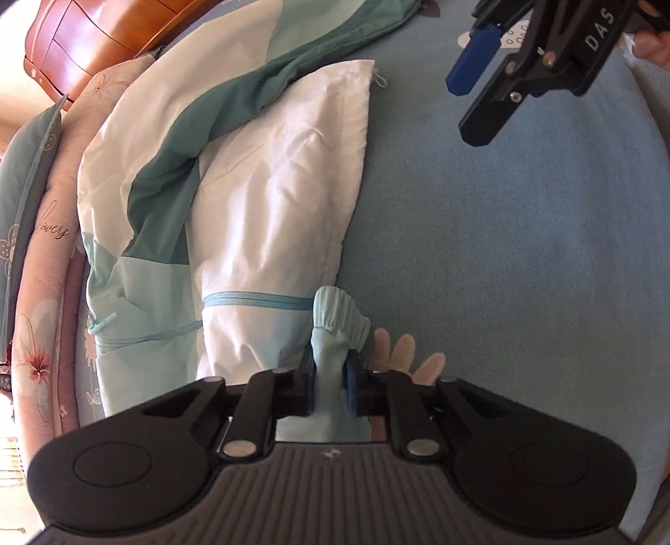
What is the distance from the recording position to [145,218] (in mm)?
281

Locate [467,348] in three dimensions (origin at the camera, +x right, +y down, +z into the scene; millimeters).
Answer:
(82, 39, 174)

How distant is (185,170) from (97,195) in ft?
0.371

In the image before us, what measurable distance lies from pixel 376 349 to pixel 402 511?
15.7cm

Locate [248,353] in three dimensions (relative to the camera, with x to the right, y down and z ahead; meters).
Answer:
(-0.049, 0.042, 0.177)

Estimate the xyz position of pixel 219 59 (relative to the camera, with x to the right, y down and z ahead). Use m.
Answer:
(-0.121, -0.240, 0.256)

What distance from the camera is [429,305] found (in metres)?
0.190

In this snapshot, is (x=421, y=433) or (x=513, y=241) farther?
(x=513, y=241)

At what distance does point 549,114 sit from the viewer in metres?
0.163

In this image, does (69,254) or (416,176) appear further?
(69,254)

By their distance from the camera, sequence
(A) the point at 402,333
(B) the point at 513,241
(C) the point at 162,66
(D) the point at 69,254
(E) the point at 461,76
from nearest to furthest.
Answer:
(E) the point at 461,76 < (B) the point at 513,241 < (A) the point at 402,333 < (C) the point at 162,66 < (D) the point at 69,254

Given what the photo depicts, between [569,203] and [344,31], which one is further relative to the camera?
[344,31]

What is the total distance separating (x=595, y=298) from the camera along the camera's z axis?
135mm

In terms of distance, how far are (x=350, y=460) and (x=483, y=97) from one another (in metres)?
0.129

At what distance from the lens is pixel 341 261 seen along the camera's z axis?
0.764 ft

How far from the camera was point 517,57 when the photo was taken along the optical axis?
76 millimetres

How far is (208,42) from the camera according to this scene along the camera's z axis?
244 mm

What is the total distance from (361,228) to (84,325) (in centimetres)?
68.6

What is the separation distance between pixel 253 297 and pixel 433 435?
0.469ft

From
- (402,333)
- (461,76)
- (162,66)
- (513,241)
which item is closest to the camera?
(461,76)

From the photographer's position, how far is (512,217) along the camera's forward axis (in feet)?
0.559

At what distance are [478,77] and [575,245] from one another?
0.117m

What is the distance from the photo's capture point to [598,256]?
0.453ft
